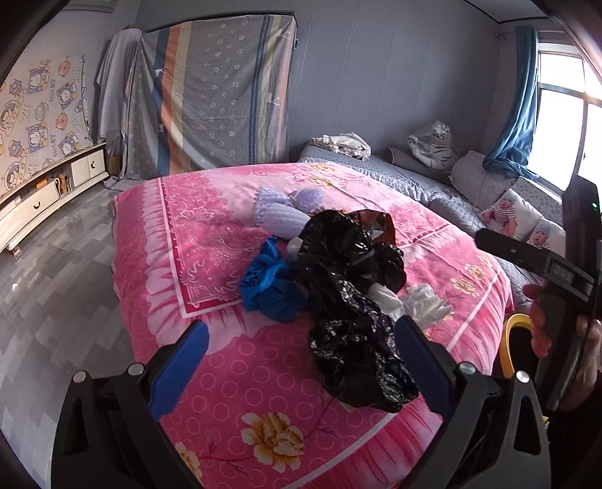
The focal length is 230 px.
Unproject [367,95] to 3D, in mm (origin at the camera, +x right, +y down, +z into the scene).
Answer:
(656, -1594, 1831)

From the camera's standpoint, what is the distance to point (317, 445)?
0.126m

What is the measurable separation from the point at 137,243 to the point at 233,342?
237mm

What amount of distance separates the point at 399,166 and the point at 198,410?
2276 millimetres

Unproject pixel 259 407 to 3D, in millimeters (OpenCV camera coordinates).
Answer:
(-32, 116, 148)

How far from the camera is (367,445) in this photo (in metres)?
0.126

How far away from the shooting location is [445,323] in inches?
9.45

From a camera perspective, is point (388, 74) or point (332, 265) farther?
point (388, 74)

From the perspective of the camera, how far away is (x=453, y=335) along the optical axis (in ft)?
0.725

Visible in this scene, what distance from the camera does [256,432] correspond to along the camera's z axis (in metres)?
0.130

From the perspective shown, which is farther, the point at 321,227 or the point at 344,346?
the point at 321,227

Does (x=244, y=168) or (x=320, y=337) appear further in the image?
(x=244, y=168)

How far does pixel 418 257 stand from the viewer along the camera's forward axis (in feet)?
1.230

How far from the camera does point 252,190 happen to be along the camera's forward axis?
0.496m

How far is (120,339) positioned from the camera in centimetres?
69.1

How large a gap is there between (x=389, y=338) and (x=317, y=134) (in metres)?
2.332

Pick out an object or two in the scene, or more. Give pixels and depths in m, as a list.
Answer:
- wall (338,75): 1.734 m

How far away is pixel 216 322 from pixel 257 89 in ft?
6.151
